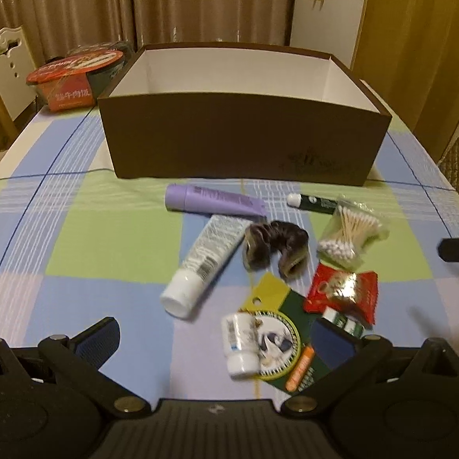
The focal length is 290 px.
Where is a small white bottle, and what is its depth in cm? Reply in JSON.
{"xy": [241, 344], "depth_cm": 21.1}
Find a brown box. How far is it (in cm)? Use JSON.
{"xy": [246, 128], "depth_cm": 30.4}
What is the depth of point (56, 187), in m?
0.356
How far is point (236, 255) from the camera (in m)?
0.293
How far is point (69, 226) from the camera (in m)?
0.313
